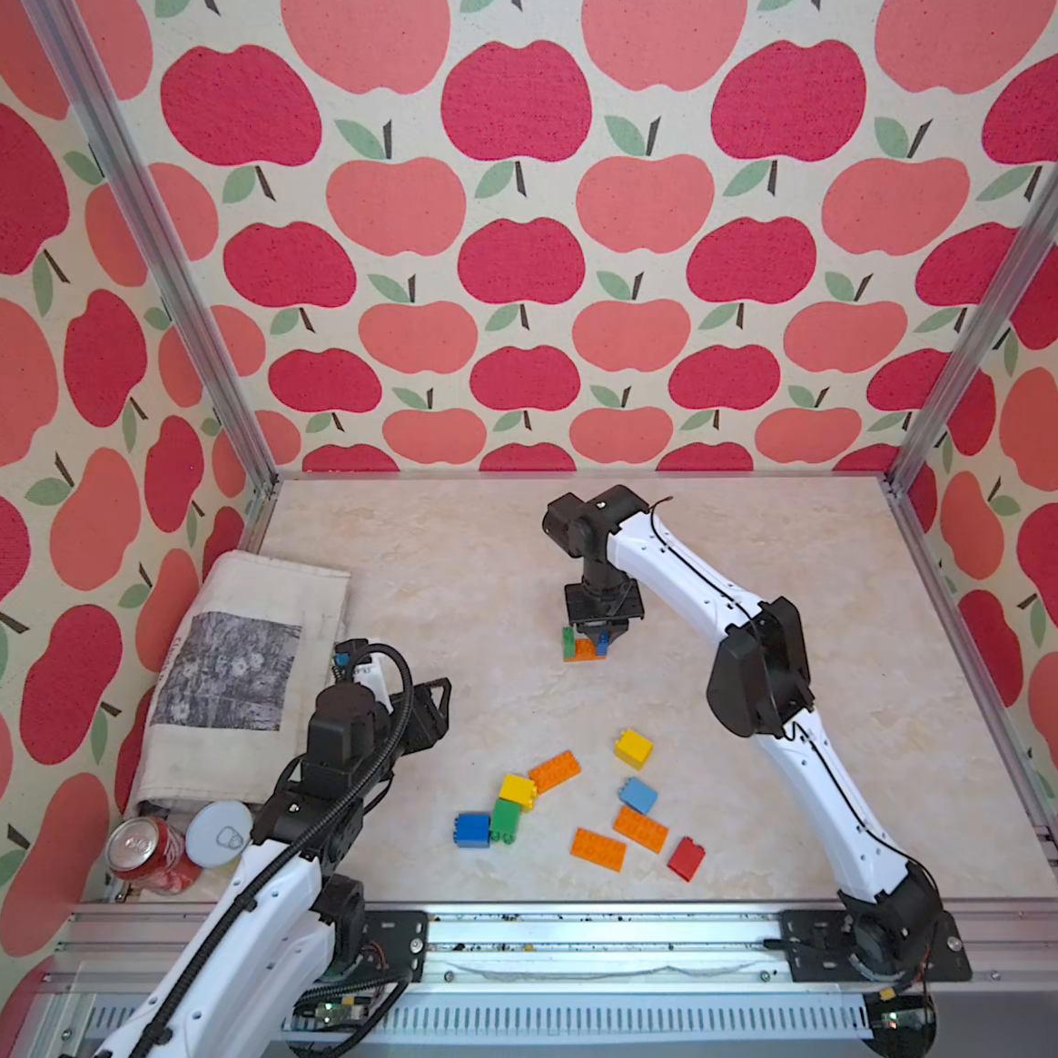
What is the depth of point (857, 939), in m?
0.677
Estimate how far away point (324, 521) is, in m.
1.179
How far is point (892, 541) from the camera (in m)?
1.144
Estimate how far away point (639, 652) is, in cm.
100.0
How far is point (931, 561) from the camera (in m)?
1.168
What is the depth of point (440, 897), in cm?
78.6
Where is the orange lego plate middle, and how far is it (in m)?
(631, 824), 0.834 m
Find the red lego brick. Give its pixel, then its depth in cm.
(687, 858), 80.6 cm
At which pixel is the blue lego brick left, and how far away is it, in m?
(470, 830), 0.814 m
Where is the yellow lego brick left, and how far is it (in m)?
(521, 790), 0.844 m
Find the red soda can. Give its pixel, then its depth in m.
(164, 853), 0.730 m
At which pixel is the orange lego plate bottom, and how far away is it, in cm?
(600, 852), 81.2 cm
